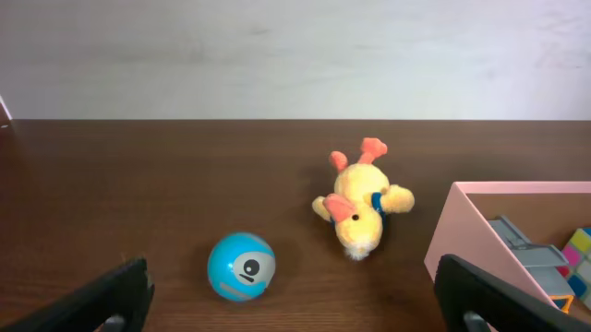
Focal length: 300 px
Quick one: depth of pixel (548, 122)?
It's 0.652 m away.

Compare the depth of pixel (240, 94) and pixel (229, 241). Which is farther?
The more distant is pixel (240, 94).

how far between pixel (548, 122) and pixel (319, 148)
About 0.535 m, straight-line.

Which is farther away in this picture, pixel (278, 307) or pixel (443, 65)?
Pixel (443, 65) lies farther out.

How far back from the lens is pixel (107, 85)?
Looks like 0.566 m.

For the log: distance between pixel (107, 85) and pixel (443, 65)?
Best guess: 0.649 m.

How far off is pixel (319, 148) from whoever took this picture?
About 0.520 m from the camera.

